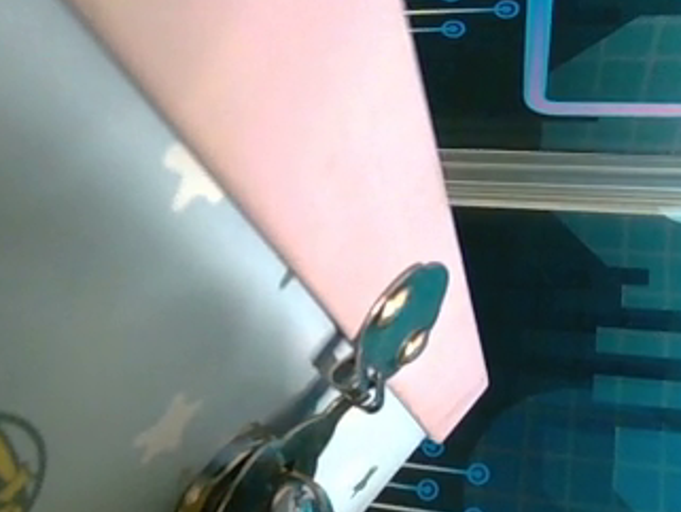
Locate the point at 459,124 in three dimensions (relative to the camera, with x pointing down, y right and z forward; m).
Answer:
(-0.115, 0.105, 0.754)

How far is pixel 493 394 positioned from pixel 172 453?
663 mm

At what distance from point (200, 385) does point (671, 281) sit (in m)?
0.72

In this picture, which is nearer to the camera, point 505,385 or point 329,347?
point 329,347

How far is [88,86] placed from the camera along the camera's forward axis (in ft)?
0.14

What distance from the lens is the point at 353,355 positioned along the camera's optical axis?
0.09m

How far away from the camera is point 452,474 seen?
0.68 meters

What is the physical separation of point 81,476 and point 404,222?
36 millimetres

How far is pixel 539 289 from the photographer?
2.443 feet

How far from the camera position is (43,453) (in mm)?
54

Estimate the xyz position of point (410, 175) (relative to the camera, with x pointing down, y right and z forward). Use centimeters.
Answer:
(-0.7, 0.6, 7.3)

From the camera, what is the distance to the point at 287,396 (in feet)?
0.26

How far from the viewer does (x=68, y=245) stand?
0.156ft

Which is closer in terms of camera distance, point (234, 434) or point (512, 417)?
point (234, 434)

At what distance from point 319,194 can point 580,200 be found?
28.75 inches

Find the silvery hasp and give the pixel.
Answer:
(395, 326)

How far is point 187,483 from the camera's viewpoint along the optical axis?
2.82 inches
